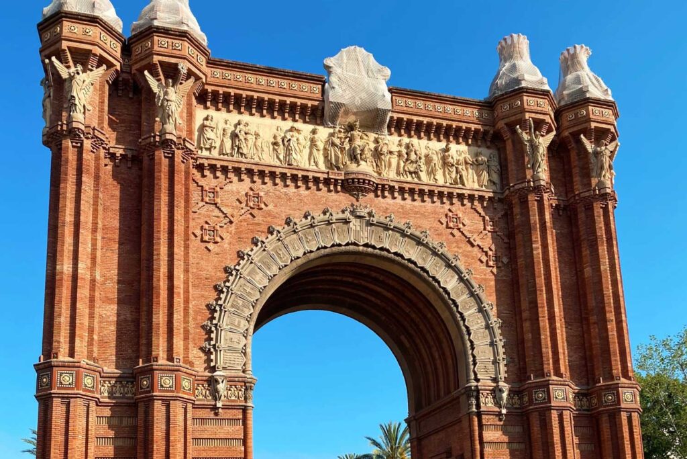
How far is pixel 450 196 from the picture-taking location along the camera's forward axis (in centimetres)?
2222

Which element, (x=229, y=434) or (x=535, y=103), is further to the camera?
(x=535, y=103)

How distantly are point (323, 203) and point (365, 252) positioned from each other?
1522mm

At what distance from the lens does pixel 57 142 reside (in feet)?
61.0

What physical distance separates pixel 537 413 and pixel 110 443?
31.1ft

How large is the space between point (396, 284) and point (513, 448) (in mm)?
4800

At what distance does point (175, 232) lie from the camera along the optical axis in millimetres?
18719

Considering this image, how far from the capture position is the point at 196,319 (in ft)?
61.9

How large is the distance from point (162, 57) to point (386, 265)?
7.07 m

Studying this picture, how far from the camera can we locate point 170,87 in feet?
64.3

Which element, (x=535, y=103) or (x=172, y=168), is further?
(x=535, y=103)

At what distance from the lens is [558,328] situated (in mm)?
21125

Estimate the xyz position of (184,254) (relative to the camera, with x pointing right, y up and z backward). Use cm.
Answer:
(-339, -53, -1895)

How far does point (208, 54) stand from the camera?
807 inches

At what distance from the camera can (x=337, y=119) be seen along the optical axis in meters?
21.7

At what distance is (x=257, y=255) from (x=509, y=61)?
9.06 m

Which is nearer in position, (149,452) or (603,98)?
(149,452)

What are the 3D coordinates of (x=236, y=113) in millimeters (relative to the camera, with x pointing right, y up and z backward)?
(-2516, 2714, -20938)

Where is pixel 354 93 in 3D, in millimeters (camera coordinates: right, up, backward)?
(270, 3320, -21703)

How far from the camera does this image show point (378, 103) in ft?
71.6

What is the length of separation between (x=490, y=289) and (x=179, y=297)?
25.3ft
